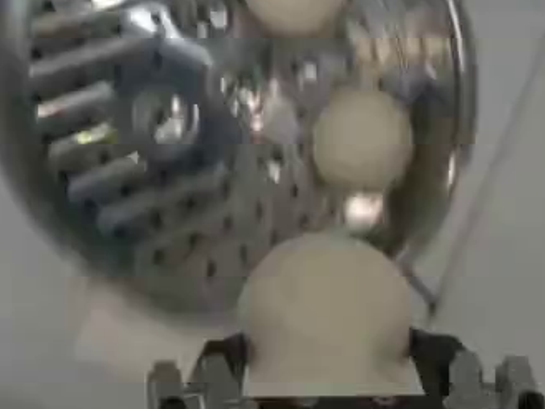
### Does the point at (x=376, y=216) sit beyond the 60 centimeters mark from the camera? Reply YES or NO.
NO

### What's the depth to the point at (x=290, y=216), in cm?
38.2 centimeters

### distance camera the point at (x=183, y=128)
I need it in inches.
13.8 inches

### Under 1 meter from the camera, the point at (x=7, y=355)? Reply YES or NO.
YES

